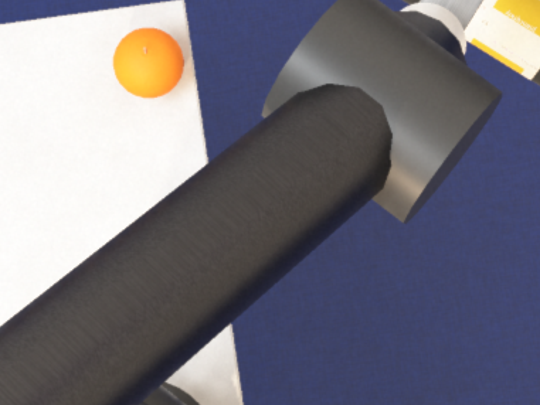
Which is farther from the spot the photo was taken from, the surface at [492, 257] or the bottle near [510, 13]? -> It's the surface at [492, 257].
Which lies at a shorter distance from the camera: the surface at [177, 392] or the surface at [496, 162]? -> The surface at [177, 392].
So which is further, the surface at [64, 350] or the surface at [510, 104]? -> The surface at [510, 104] sits farther back.
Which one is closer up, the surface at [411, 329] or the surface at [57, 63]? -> The surface at [57, 63].
